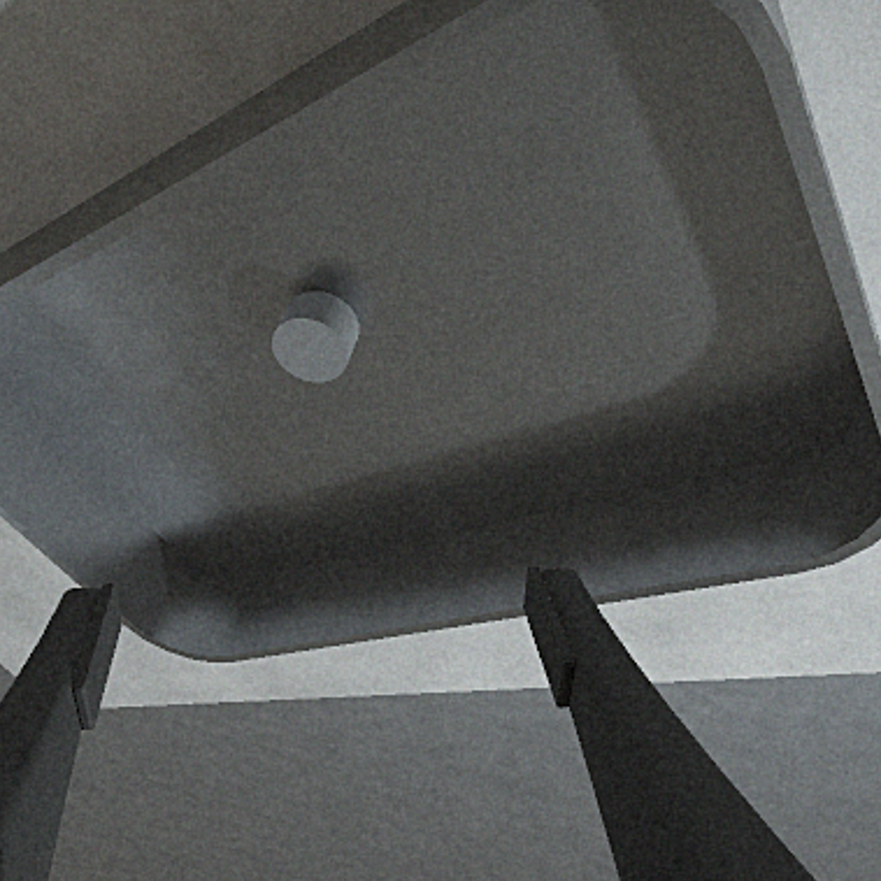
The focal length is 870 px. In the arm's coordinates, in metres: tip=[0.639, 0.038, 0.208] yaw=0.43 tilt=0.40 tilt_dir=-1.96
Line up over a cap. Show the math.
Cap: at (314, 335)
Spot straight below the gripper: (482, 127)
Gap right in the image: about -0.045 m
Gap up in the image: about -0.067 m
Image right, in the arm's axes = (cos(yaw), sin(yaw)) = (cos(0.43), sin(0.43)) = (0.909, 0.417)
Image up, in the arm's axes = (-sin(yaw), cos(yaw)) = (-0.417, 0.909)
Move = gap right * image right + gap up * image up = -0.045 * (0.909, 0.417) + (-0.067) * (-0.417, 0.909) = (-0.013, -0.080) m
Goal = tip + move = (0.639, 0.038) + (-0.013, -0.080) = (0.626, -0.042) m
Length of the move = sqrt((-0.013)^2 + (-0.080)^2) = 0.081 m
Lined up already (within 0.02 m)? 0.081 >= 0.02, so no
